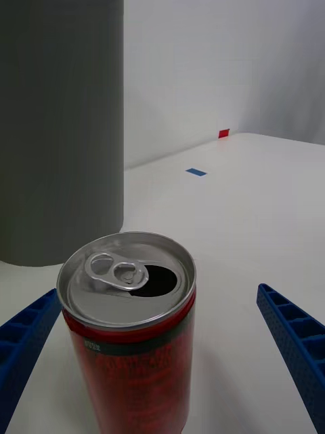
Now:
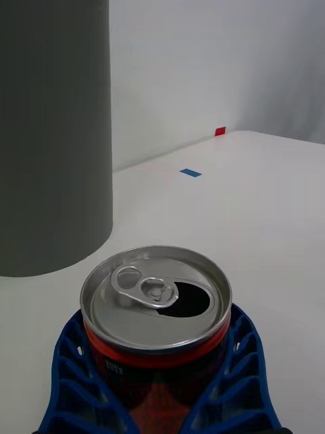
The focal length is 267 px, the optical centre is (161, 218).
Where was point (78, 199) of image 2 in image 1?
[95, 191]
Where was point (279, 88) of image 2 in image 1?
[281, 92]
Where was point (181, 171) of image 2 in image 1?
[187, 170]
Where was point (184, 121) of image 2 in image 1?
[189, 122]
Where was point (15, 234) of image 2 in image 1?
[37, 224]
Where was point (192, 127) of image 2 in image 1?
[197, 128]
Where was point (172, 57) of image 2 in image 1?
[178, 62]
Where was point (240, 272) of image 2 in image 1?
[246, 261]
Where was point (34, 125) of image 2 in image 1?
[59, 121]
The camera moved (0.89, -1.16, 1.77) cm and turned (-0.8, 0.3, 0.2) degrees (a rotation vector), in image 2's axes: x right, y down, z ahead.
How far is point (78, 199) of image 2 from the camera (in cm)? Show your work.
Same point in image 1: (95, 191)
Lens distortion: small
Without the rotation = (95, 191) rotated by (0.8, -0.3, -0.2) degrees = (93, 187)
Parallax in x = 93 − 78 = 15 px
Pixels from centre = 93 − 161 = -68 px
Depth = (focal length × move right − pixels from centre × move ahead) ÷ parallax = (267 × 0.89 − (-68) × 1.77) ÷ 15 = (237.63 − (-120.36)) ÷ 15 = 357.99 ÷ 15 = 23.9 cm
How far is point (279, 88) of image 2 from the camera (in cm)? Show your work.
Same point in image 1: (281, 92)
Lens distortion: small
Without the rotation = (281, 92) rotated by (0.8, -0.3, -0.2) degrees = (280, 87)
Parallax in x = 280 − 279 = 1 px, too small to triangulate
Depth by eye ≈ 75.8 cm
